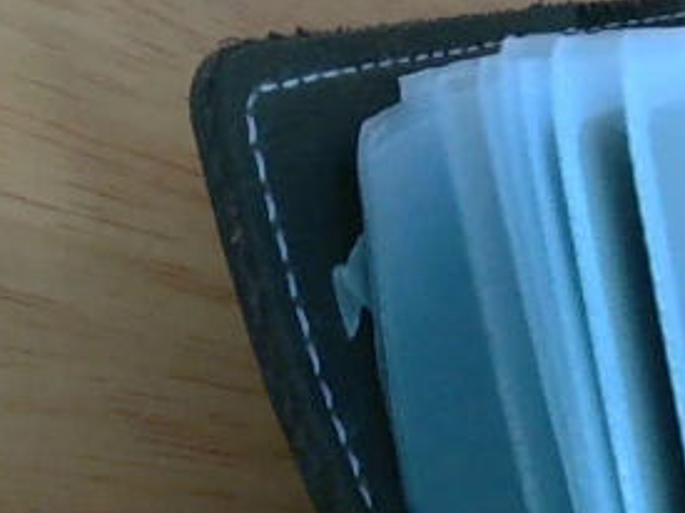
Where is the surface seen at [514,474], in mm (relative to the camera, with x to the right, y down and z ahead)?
(13, 16, 72)

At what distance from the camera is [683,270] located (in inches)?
2.68

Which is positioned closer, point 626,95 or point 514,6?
point 626,95

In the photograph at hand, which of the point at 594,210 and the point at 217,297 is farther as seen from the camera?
the point at 217,297

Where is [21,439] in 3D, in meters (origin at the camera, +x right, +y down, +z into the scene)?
(-0.027, 0.016, 0.085)

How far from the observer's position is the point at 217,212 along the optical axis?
0.073 m

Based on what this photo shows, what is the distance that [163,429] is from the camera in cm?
9.1

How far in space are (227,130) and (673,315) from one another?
34mm

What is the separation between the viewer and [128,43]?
0.090 m

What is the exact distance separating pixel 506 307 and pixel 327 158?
1.8 cm

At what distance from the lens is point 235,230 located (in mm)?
71

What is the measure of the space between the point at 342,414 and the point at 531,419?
0.046ft

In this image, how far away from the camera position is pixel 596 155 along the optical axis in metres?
0.067

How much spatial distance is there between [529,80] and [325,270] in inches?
0.80

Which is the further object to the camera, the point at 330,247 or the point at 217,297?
the point at 217,297

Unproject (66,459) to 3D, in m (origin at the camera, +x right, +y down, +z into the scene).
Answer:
(-0.024, 0.018, 0.087)

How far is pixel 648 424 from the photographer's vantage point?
69 mm

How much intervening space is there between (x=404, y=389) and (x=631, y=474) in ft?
0.059

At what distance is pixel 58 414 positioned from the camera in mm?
86

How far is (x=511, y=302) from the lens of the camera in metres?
0.069
